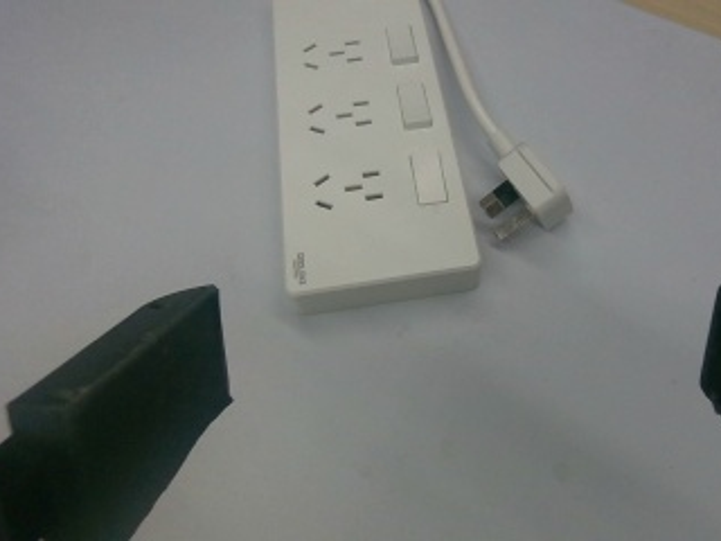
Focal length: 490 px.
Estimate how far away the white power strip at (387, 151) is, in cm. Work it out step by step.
Real span ≈ 8.3 cm
Edges: (279, 157), (450, 148)
Span in the image = √((450 - 279)² + (157 - 148)²) = 171 px
Distance from the camera = focal length × real span / span in the image = 490 × 8.3 / 171 = 23.8 cm
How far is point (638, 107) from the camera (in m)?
0.274
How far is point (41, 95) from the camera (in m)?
0.290
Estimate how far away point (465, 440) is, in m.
0.205
